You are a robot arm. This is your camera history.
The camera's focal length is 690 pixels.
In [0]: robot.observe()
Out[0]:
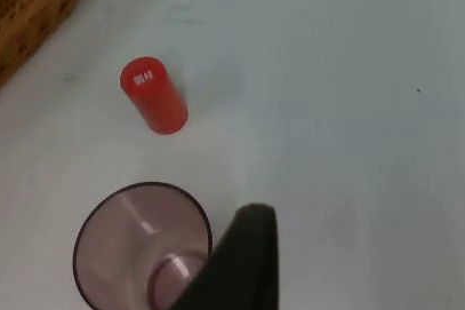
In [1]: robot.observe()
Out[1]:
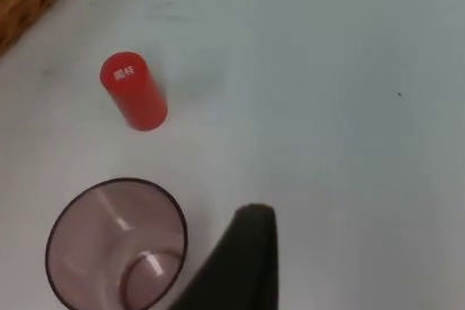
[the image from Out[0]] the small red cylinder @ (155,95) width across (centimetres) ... 3
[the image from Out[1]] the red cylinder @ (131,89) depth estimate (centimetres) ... 43
